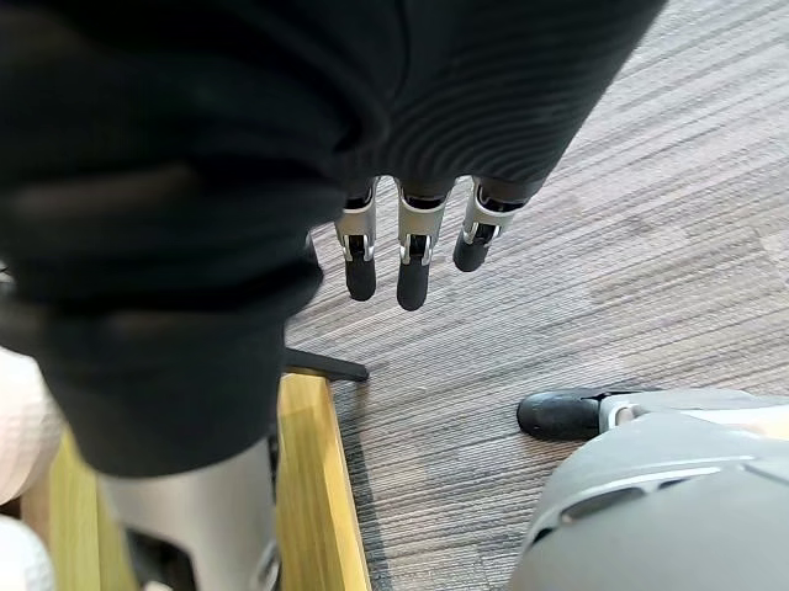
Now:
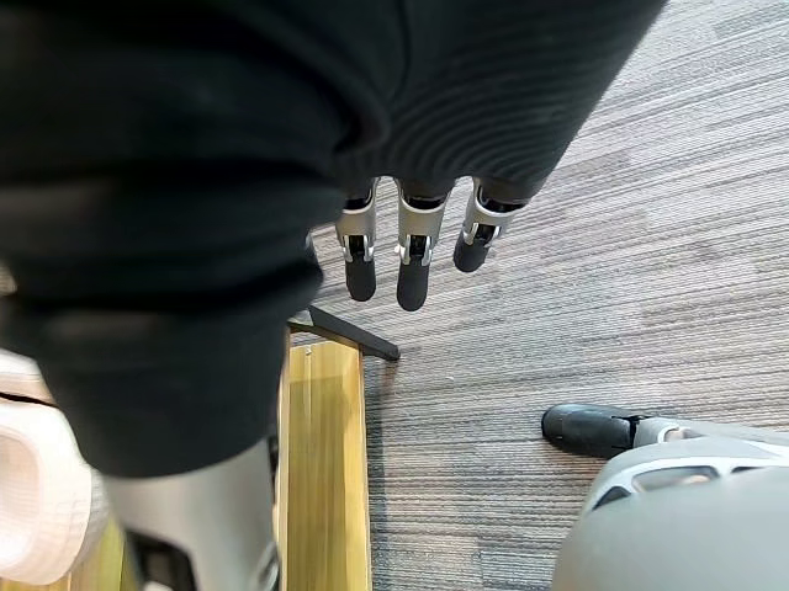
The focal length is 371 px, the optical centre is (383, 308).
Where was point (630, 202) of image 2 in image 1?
[562, 190]
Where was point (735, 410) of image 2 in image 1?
[693, 371]
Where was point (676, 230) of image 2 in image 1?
[607, 210]
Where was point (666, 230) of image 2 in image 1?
[598, 211]
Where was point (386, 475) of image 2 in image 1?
[375, 500]
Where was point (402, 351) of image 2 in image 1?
[370, 369]
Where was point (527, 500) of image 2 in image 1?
[517, 496]
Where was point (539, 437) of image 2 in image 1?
[517, 431]
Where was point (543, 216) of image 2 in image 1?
hidden
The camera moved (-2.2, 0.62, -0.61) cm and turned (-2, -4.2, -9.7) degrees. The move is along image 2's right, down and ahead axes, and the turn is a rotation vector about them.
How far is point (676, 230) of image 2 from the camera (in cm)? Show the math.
Same point in image 1: (607, 210)
Lens distortion: small
Without the rotation = (607, 210) rotated by (2, 4.2, 9.7) degrees = (663, 235)
Disparity in x = 663 - 676 = -13 px
Pixels from centre = 663 - 383 = 280 px
Depth = (focal length * move right - pixels from centre * move ahead) / disparity = (371 * (-2.2) - 280 * (-0.61)) / (-13) = (-816.2 - (-170.8)) / (-13) = -645.4 / (-13) = 49.6 cm
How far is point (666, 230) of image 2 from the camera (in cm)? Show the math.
Same point in image 1: (598, 211)
Lens distortion: small
Without the rotation = (598, 211) rotated by (2, 4.2, 9.7) degrees = (653, 234)
Disparity in x = 653 - 666 = -13 px
Pixels from centre = 653 - 383 = 270 px
Depth = (focal length * move right - pixels from centre * move ahead) / disparity = (371 * (-2.2) - 270 * (-0.61)) / (-13) = (-816.2 - (-164.7)) / (-13) = -651.5 / (-13) = 50.1 cm
